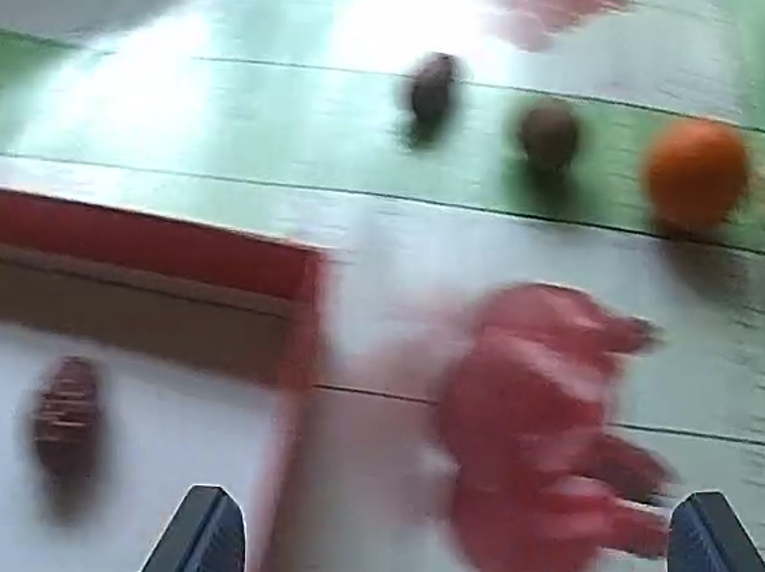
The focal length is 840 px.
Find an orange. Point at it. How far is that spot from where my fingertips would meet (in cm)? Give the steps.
Where the fingertips would meet: at (451, 527), depth: about 13.1 cm
Orange: at (700, 160), depth: about 23.4 cm
Forward = object depth - fingertip depth = 23.4 - 13.1 = 10.3 cm
Right of the fingertips: about 7.3 cm
Down from the fingertips: about -7.9 cm
Straight-line distance = sqrt(forward^2 + right^2 + down^2) = sqrt(10.3^2 + 7.3^2 + (-7.9)^2) = 14.9 cm
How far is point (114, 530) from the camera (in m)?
0.178
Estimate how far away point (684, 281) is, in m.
0.244
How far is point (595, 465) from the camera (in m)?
0.206
